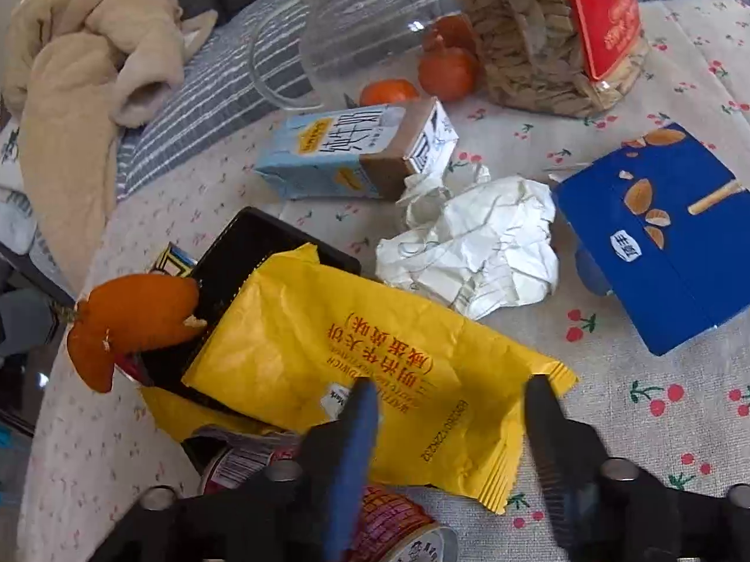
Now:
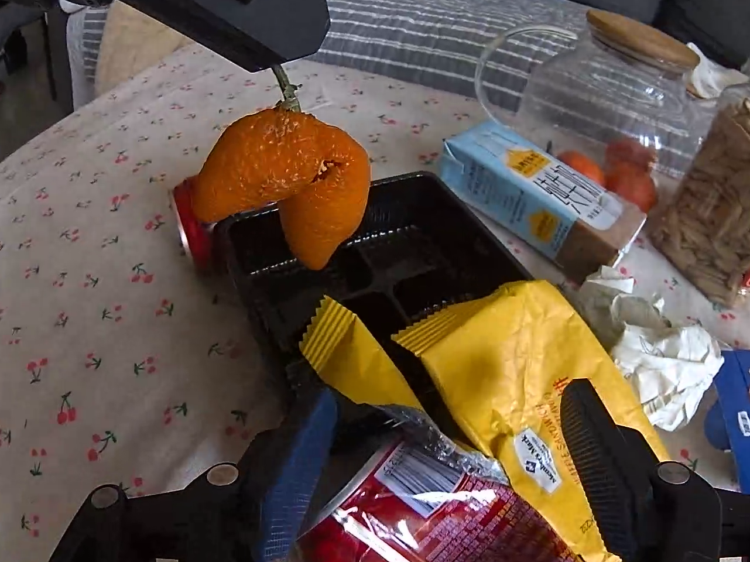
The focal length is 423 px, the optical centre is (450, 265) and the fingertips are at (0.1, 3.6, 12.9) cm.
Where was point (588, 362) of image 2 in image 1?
[343, 300]
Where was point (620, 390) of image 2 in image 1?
[391, 311]
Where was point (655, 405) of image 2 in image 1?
[466, 297]
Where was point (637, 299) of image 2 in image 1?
[427, 194]
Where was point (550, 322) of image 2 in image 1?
[295, 287]
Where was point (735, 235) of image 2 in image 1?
[541, 44]
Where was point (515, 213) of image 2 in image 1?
[330, 183]
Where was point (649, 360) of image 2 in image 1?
[414, 262]
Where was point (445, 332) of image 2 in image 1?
[202, 354]
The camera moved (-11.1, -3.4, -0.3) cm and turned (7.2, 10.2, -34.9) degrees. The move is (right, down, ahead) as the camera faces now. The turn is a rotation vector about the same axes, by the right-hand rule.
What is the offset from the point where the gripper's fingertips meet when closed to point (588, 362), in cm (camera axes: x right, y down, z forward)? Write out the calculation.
In image 1: (343, 300)
Lens distortion: small
Without the rotation = (343, 300) rotated by (-7.2, -10.2, 34.9) degrees = (244, 259)
Shift in x = 244 - 588 = -344 px
Pixels from centre = 244 - 450 = -206 px
Depth = (focal length * move right - pixels from centre * move ahead) / shift = (423 * (-11.1) - (-206) * (-0.3)) / (-344) = (-4695.3 - 61.8) / (-344) = -4757.1 / (-344) = 13.8 cm
Right of the camera ≈ 4.8 cm
Down from the camera ≈ 3.3 cm
Offset = (right, down, depth) - fingertips = (4.8, 3.3, 13.8) - (0.1, 3.6, 12.9) = (4.7, -0.3, 0.9) cm
Between the fingers? maybe
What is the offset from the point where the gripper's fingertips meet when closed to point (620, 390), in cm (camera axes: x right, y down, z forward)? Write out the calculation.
In image 1: (391, 311)
Lens distortion: noticeable, but triangulation still works here
Without the rotation = (391, 311) rotated by (-7.2, -10.2, 34.9) degrees = (281, 298)
Shift in x = 281 - 620 = -339 px
Pixels from centre = 281 - 450 = -169 px
Depth = (focal length * move right - pixels from centre * move ahead) / shift = (423 * (-11.1) - (-169) * (-0.3)) / (-339) = (-4695.3 - 50.7) / (-339) = -4746 / (-339) = 14.0 cm
Right of the camera ≈ 6.2 cm
Down from the camera ≈ 4.5 cm
Offset = (right, down, depth) - fingertips = (6.2, 4.5, 14.0) - (0.1, 3.6, 12.9) = (6.1, 0.9, 1.1) cm
Between the fingers? no
